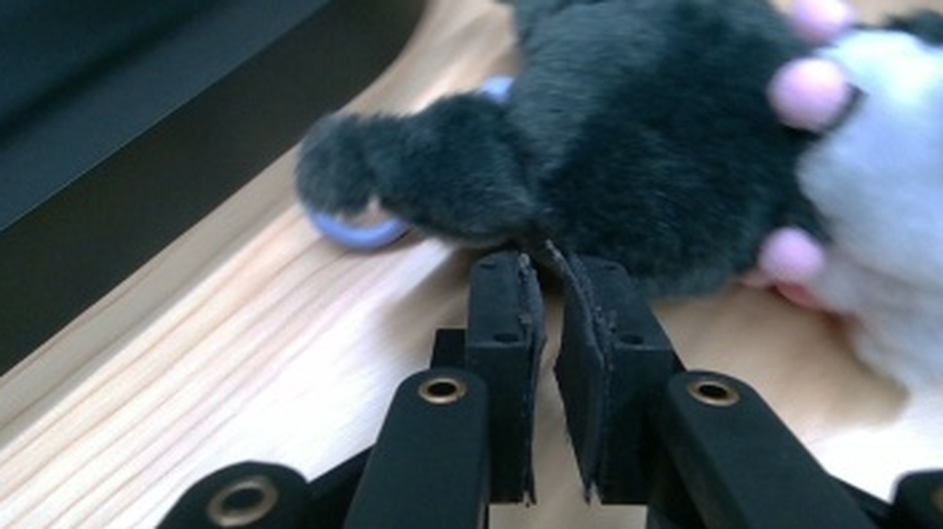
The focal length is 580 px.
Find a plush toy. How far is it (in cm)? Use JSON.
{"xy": [933, 271], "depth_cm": 9.3}
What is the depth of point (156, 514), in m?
0.110
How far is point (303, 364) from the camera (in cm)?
12.3
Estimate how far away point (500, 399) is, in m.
0.073
